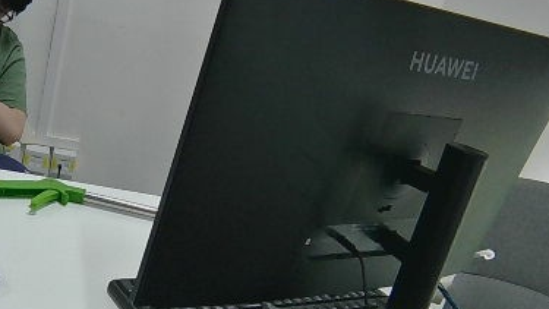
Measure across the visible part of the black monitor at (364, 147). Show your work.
Actual size ≈ 31.1 cm
Edges: (320, 292), (410, 1)
Apparent size = sqrt((410 - 320)^2 + (292 - 1)^2) = 305 px
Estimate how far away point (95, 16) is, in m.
2.30
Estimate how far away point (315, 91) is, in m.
0.59
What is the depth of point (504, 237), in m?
1.59
